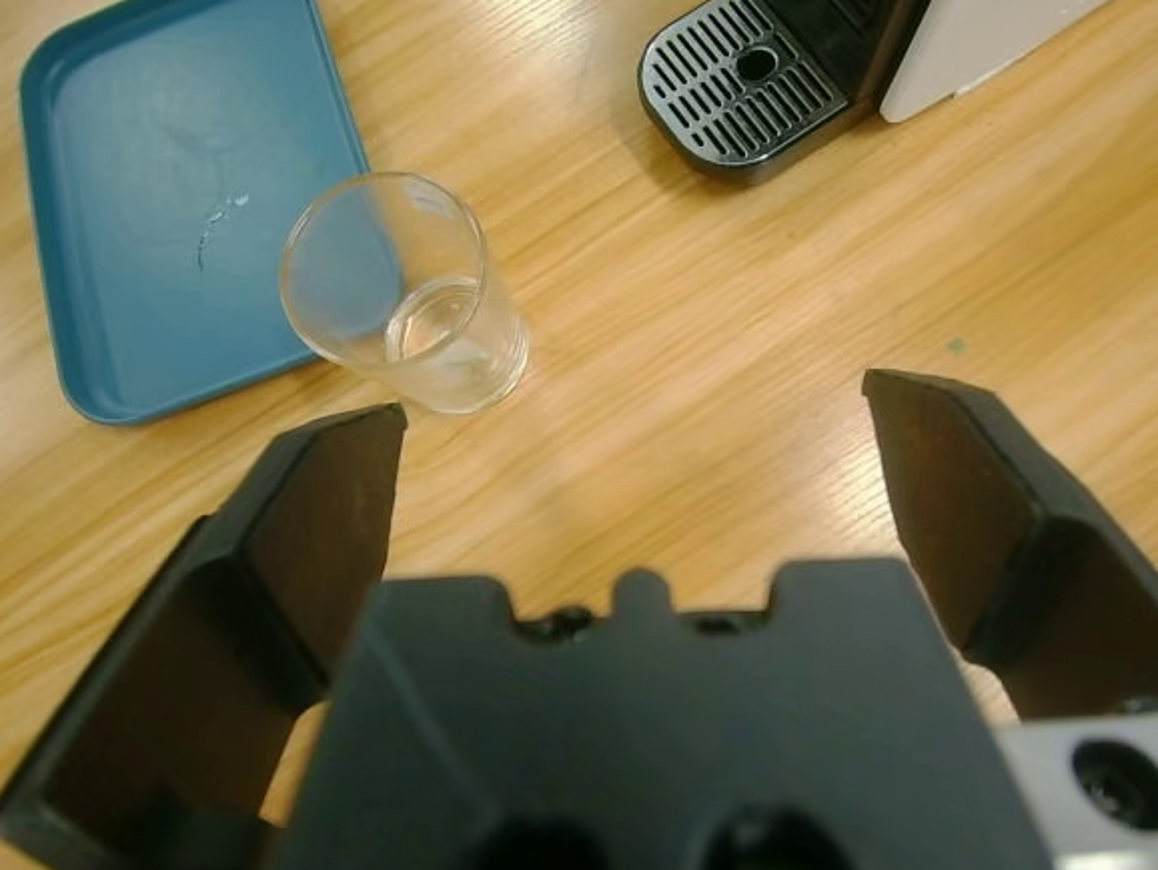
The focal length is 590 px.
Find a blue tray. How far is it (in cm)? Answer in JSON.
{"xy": [177, 173], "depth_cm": 30.4}
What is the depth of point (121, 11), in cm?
30.9
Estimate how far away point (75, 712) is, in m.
0.054
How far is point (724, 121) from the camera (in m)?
0.271
